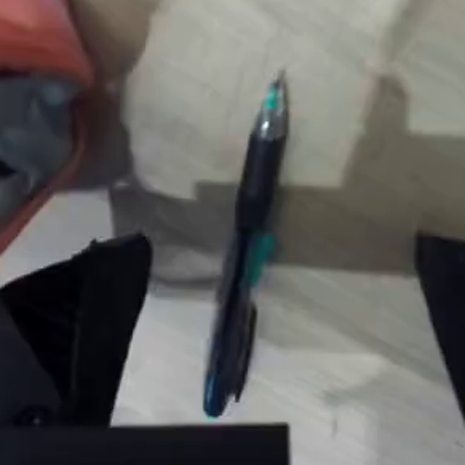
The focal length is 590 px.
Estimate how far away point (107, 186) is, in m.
0.218
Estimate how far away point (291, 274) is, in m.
0.222
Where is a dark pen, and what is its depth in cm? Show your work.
Location: (250, 250)
Edges: (232, 241), (270, 248)
Apparent size = sqrt((270 - 232)**2 + (248 - 241)**2) = 39 px
Actual size ~ 1.4 cm
Depth = focal length * actual size / apparent size = 590 * 1.4 / 39 = 21.2 cm
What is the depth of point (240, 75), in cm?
19.1
